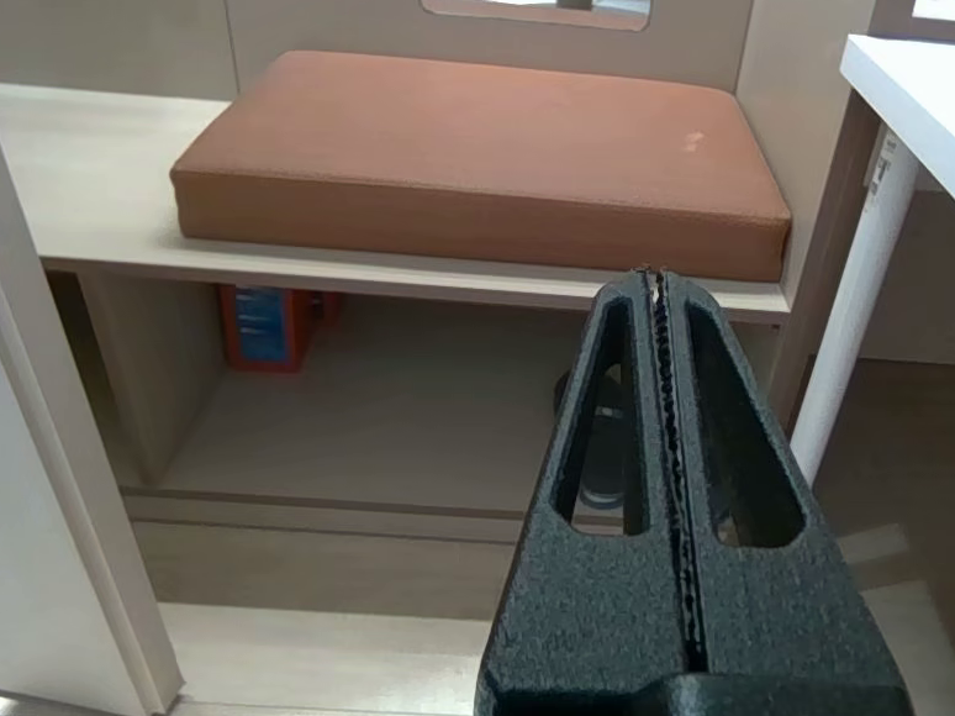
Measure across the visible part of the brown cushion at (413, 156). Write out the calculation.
Real size ~ 68.1 cm
Endpoints: (196, 140), (775, 184)
Apparent size = sqrt((775 - 196)**2 + (184 - 140)**2) = 581 px
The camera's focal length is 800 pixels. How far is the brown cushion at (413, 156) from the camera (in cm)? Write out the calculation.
Depth = focal length * real size / apparent size = 800 * 68.1 / 581 = 93.8 cm
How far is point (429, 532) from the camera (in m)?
1.13
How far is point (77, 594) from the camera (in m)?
0.76
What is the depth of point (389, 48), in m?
1.21
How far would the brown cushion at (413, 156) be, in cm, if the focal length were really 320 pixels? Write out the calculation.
Depth = focal length * real size / apparent size = 320 * 68.1 / 581 = 37.5 cm
